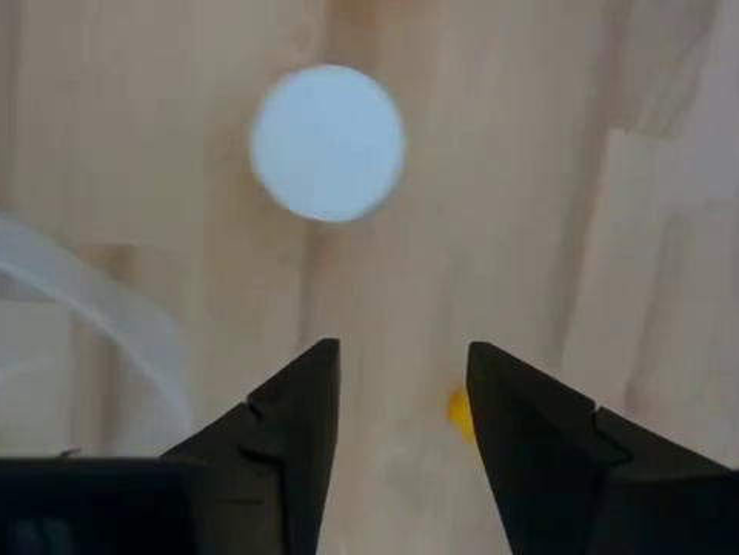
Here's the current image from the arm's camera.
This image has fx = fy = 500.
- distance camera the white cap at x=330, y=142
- ~14.9 cm
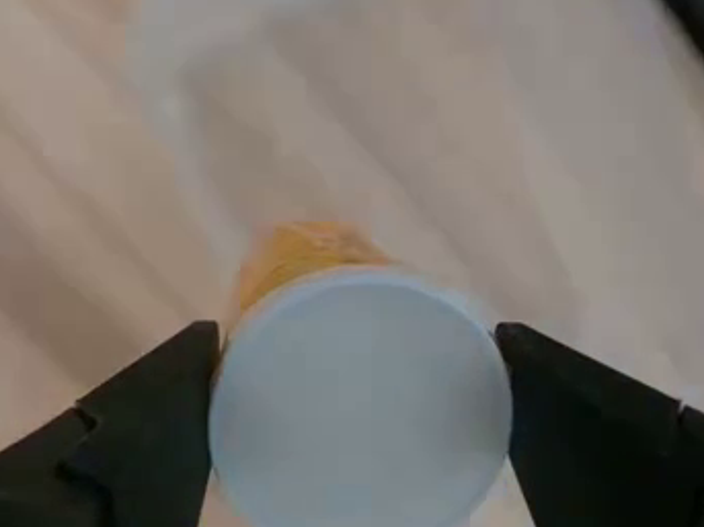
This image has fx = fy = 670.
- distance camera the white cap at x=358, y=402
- ~9.5 cm
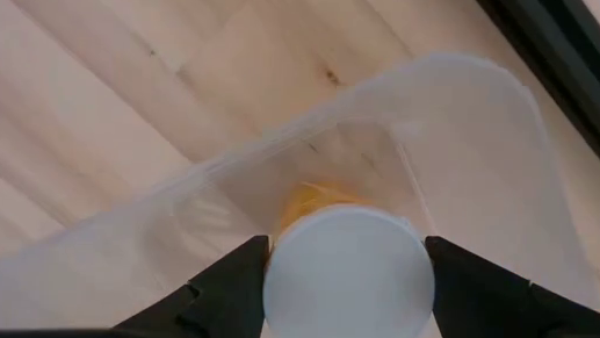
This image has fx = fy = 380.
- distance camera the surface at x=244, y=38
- ~15.4 cm
